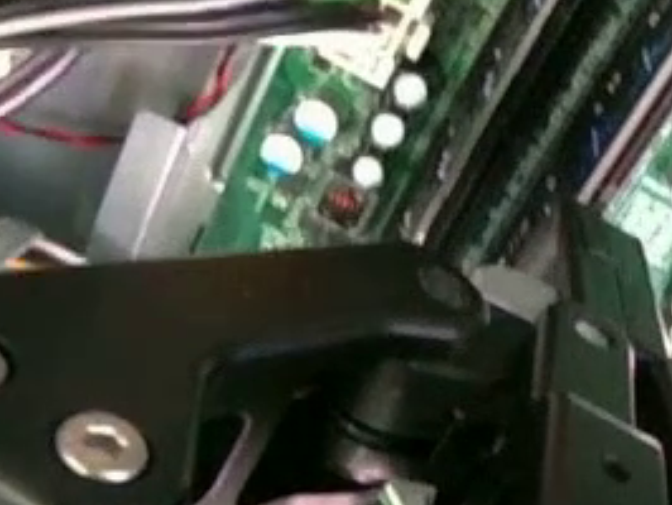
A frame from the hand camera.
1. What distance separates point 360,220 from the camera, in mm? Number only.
200
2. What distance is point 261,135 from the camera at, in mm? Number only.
198
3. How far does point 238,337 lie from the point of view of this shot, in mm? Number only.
95
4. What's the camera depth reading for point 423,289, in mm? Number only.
114
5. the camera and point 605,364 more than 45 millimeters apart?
yes
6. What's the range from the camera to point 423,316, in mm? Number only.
109
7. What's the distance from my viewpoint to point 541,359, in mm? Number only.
109
